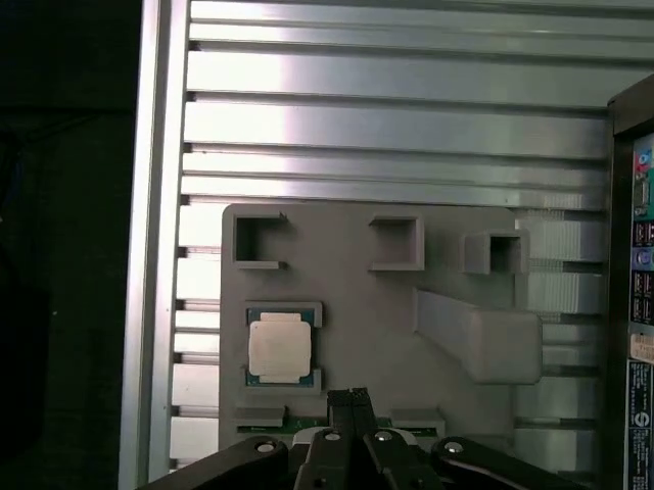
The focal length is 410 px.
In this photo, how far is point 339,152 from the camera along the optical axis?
30.9 centimetres

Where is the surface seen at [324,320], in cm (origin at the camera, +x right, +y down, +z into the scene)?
(0.0, 5.2, 29.8)

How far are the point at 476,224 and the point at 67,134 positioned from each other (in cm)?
122.6

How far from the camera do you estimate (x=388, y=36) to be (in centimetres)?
31.0

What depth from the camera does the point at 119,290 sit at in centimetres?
113.3

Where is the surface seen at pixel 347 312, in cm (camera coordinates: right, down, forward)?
(1.7, 4.7, 29.8)

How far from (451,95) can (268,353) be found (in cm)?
23.6

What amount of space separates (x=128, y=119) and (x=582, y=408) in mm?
1228

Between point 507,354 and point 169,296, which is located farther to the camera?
point 169,296

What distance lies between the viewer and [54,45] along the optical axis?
112.9cm

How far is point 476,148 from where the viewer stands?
1.011 ft

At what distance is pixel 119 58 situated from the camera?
112.9cm

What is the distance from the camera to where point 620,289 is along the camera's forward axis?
0.29 metres

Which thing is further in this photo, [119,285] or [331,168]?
[119,285]

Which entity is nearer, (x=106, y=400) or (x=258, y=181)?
(x=258, y=181)

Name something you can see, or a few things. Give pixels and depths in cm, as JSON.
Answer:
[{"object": "cpu", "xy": [281, 346], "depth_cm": 28.3}, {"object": "table", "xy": [388, 123], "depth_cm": 30.9}, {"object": "plain matt grey fixture plate", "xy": [347, 277], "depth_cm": 29.9}]

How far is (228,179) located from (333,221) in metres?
0.09

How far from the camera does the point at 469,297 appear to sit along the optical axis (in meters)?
0.30
